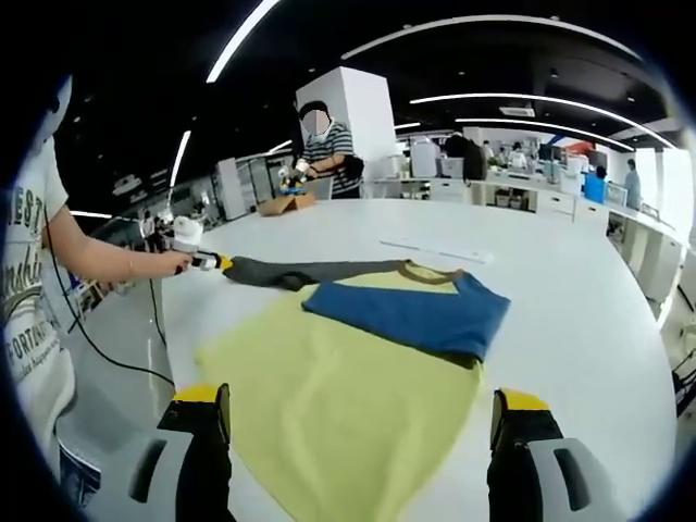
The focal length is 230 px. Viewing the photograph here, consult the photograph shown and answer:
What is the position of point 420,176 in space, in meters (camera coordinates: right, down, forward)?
(0.711, -1.204, 2.351)

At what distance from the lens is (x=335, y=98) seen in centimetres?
239.2

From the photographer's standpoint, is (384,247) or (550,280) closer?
(550,280)

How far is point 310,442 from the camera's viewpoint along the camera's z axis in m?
0.178

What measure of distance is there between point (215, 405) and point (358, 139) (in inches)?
129.83

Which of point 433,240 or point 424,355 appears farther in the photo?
point 433,240

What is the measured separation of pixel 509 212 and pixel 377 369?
88.6 centimetres

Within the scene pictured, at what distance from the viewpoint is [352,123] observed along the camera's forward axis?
2550 mm

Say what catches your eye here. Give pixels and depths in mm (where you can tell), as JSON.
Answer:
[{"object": "white table", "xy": [566, 294]}, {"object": "blue sleeve", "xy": [413, 310], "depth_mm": 329}]

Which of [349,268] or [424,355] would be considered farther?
[349,268]

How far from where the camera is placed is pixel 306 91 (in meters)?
2.527

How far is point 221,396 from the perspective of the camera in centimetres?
8.5

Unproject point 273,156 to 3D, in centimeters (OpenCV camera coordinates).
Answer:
(-198.5, -301.0, 461.6)

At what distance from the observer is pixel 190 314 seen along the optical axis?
0.425m

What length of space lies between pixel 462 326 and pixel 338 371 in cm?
16.8

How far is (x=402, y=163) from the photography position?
99.73 inches

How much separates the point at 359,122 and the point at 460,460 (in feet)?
11.271

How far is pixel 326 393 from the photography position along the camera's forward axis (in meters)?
0.227
